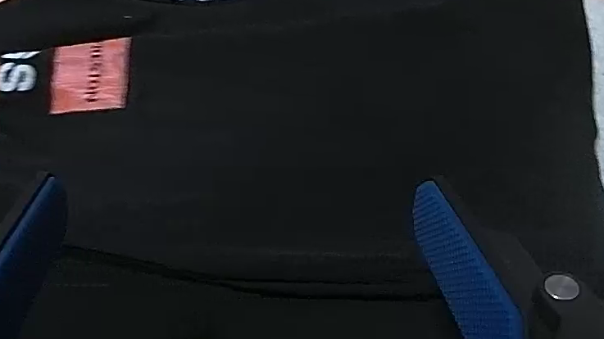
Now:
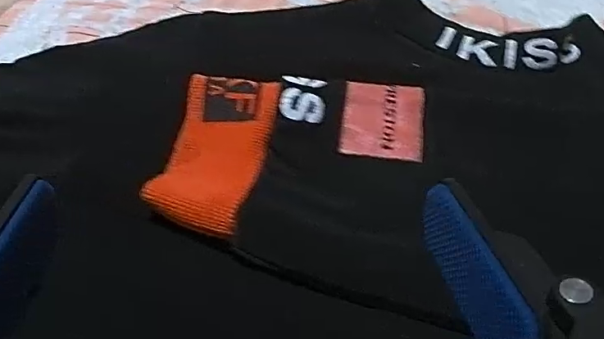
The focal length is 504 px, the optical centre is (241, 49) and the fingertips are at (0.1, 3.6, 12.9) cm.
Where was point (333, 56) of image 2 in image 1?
[54, 27]
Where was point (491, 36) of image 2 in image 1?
out of view
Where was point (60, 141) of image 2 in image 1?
out of view
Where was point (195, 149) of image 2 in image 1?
out of view
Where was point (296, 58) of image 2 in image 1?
[24, 36]
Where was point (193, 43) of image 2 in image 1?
out of view
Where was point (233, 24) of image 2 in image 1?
out of view
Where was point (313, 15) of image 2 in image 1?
out of view
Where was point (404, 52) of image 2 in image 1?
[119, 8]
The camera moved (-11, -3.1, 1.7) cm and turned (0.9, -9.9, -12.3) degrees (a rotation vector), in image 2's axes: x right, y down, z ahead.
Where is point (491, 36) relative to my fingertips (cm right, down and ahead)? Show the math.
In image 1: out of view, so can't triangulate
Depth by eye ≈ 27.9 cm
Right of the camera ≈ 15.2 cm
Down from the camera ≈ -0.8 cm
From the fingertips = (right, down, depth) - fingertips = (15.2, -0.8, 27.9) - (0.1, 3.6, 12.9) = (15.1, -4.4, 15.0) cm
Between the fingers? no
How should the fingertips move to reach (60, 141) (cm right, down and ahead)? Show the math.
In image 1: out of view, so can't triangulate
Depth by eye ≈ 27.2 cm
Right of the camera ≈ -10.4 cm
Down from the camera ≈ 5.2 cm
From the fingertips = (right, down, depth) - fingertips = (-10.4, 5.2, 27.2) - (0.1, 3.6, 12.9) = (-10.5, 1.6, 14.3) cm
Between the fingers? no
